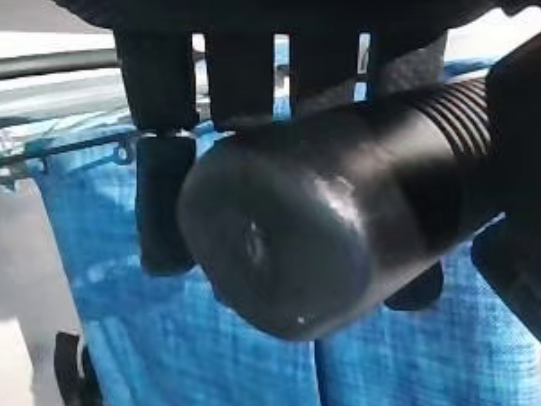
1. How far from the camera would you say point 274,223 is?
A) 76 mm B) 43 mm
A
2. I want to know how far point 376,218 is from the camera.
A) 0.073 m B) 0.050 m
A
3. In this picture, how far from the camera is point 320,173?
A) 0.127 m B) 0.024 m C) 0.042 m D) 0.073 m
D
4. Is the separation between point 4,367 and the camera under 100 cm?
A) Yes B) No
A
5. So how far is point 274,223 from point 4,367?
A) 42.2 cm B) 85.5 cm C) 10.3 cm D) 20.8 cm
B
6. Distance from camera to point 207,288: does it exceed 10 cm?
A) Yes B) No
A
